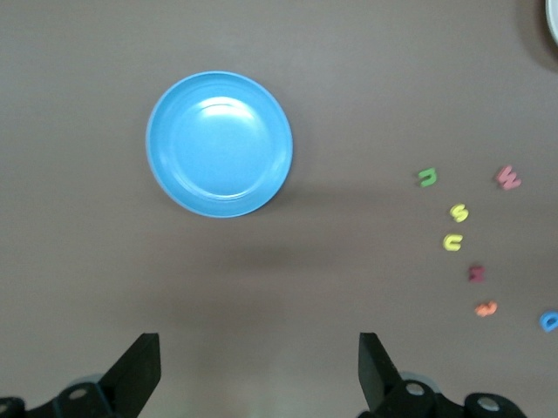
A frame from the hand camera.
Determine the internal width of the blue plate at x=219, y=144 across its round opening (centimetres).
18.6 centimeters
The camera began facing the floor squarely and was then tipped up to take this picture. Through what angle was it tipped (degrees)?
14 deg
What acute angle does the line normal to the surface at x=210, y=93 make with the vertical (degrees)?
14 deg
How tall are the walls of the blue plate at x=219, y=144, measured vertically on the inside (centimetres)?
2.1 centimeters
